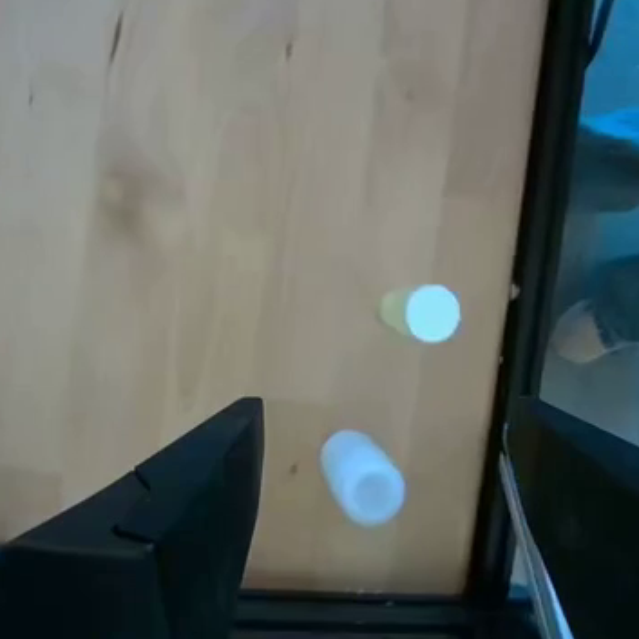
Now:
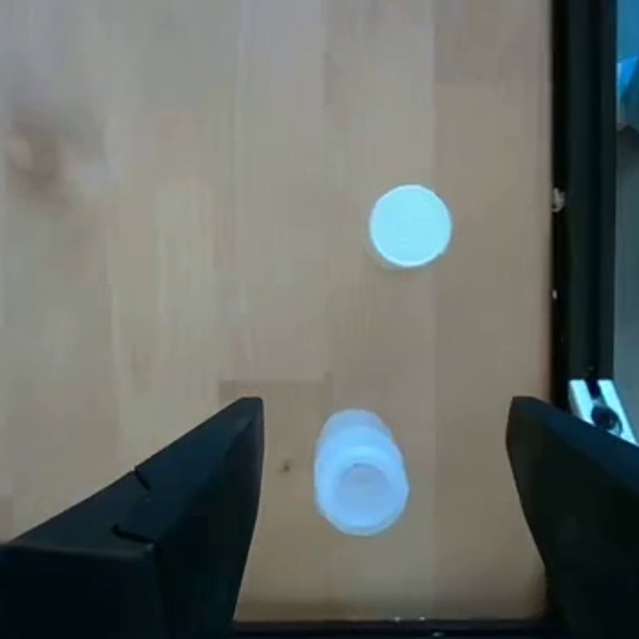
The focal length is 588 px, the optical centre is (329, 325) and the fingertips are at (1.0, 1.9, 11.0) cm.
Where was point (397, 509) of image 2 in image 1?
[394, 509]
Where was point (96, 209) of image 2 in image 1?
[170, 248]
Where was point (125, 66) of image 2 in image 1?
[210, 138]
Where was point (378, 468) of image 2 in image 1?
[386, 480]
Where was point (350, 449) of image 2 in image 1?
[364, 465]
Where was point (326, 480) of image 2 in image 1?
[348, 487]
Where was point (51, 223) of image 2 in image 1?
[130, 255]
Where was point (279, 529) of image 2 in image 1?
[281, 517]
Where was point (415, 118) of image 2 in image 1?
[425, 220]
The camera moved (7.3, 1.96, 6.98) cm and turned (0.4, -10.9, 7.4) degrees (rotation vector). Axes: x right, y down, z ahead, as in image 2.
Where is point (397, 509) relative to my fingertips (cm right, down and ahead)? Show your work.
Match in image 1: (394, 509)
Lens distortion: small
Corrected for the turn = (394, 509) rotated by (-0.4, 10.9, -7.4) degrees = (536, 504)
Parallax in x = 536 - 397 = 139 px
Pixels from centre = 536 - 329 = 207 px
Depth = (focal length · move right - pixels from centre · move ahead) / parallax = (588 · 7.3 - 207 · 6.98) / 139 = (4292.4 - 1444.86) / 139 = 2847.54 / 139 = 20.5 cm
Right of the camera = (x - centre x) · depth / focal length = (397 - 329) · 20.5 / 588 = 2.4 cm
Down from the camera = (y - centre y) · depth / focal length = (509 - 325) · 20.5 / 588 = 6.4 cm
From the fingertips = (right, down, depth) - fingertips = (2.4, 6.4, 20.5) - (1.0, 1.9, 11.0) = (1.4, 4.5, 9.5) cm
Between the fingers? no
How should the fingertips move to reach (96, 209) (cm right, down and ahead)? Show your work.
Match in image 1: (170, 248)
Lens distortion: small
Corrected for the turn = (170, 248) rotated by (-0.4, 10.9, -7.4) degrees = (277, 268)
Parallax in x = 277 - 96 = 181 px
Pixels from centre = 277 - 329 = -52 px
Depth = (focal length · move right - pixels from centre · move ahead) / parallax = (588 · 7.3 - (-52) · 6.98) / 181 = (4292.4 - (-362.96)) / 181 = 4655.36 / 181 = 25.7 cm
Right of the camera = (x - centre x) · depth / focal length = (96 - 329) · 25.7 / 588 = -10.2 cm
Down from the camera = (y - centre y) · depth / focal length = (209 - 325) · 25.7 / 588 = -5.1 cm
From the fingertips = (right, down, depth) - fingertips = (-10.2, -5.1, 25.7) - (1.0, 1.9, 11.0) = (-11.2, -7.0, 14.7) cm
Between the fingers? no
